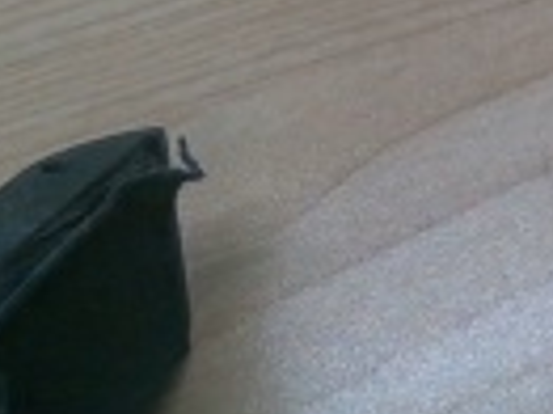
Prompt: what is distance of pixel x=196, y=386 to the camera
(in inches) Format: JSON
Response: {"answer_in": 4.1}

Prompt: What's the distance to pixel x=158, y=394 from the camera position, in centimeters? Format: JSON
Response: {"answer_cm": 10.0}

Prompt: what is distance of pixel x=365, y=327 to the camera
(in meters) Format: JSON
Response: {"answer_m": 0.101}

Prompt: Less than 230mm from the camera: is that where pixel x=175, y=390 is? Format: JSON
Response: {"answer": true}

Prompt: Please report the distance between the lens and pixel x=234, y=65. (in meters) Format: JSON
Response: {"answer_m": 0.117}

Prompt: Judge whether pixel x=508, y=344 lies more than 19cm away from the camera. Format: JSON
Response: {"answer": false}

